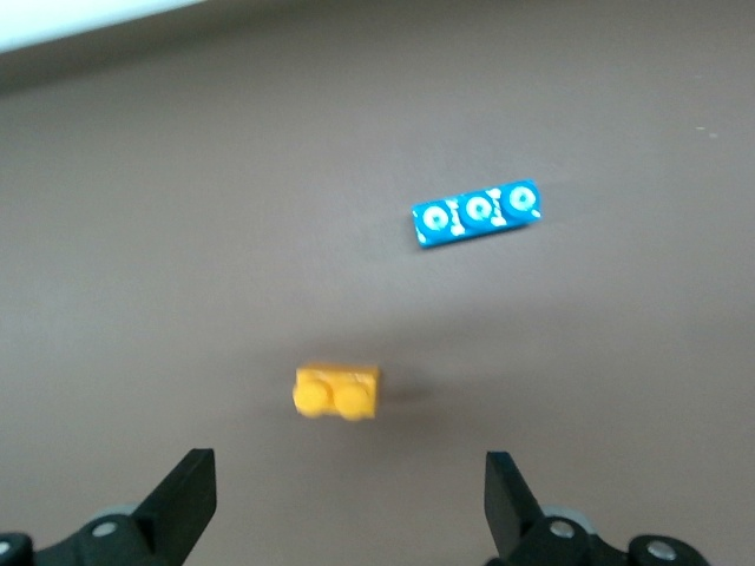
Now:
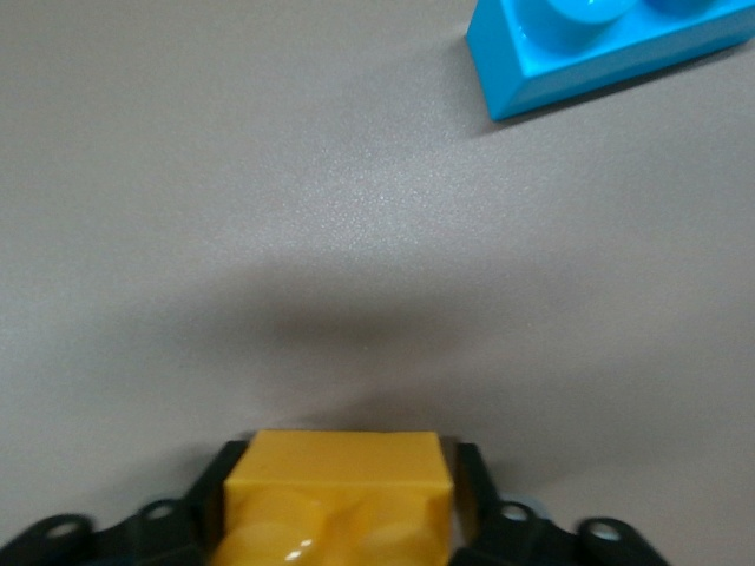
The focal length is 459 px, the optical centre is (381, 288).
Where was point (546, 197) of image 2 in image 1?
[439, 279]
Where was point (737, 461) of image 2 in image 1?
[513, 395]
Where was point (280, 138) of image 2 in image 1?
[337, 247]
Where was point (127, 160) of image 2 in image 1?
[279, 251]
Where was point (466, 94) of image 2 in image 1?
[410, 236]
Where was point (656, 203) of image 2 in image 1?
[485, 285]
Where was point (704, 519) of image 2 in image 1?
[497, 418]
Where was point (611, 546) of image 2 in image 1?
on the gripper
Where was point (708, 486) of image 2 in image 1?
[500, 405]
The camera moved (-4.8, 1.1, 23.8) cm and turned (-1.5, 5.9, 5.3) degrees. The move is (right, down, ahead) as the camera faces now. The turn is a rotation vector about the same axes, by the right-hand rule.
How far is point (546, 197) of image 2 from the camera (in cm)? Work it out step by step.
Match in image 1: (439, 279)
Lens distortion: small
Corrected for the turn = (439, 279) rotated by (1.5, -5.9, -5.3) degrees = (390, 264)
Shift in x = 390 - 546 = -156 px
Pixels from centre = 390 - 381 = 9 px
Depth = (focal length · move right - pixels from centre · move ahead) / shift = (459 · (-4.8) - 9 · 23.8) / (-156) = (-2203.2 - 214.2) / (-156) = -2417.4 / (-156) = 15.5 cm
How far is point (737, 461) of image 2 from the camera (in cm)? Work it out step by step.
Match in image 1: (513, 395)
Lens distortion: small
Corrected for the turn = (513, 395) rotated by (1.5, -5.9, -5.3) degrees = (471, 370)
Shift in x = 471 - 737 = -266 px
Pixels from centre = 471 - 381 = 90 px
Depth = (focal length · move right - pixels from centre · move ahead) / shift = (459 · (-4.8) - 90 · 23.8) / (-266) = (-2203.2 - 2142) / (-266) = -4345.2 / (-266) = 16.3 cm
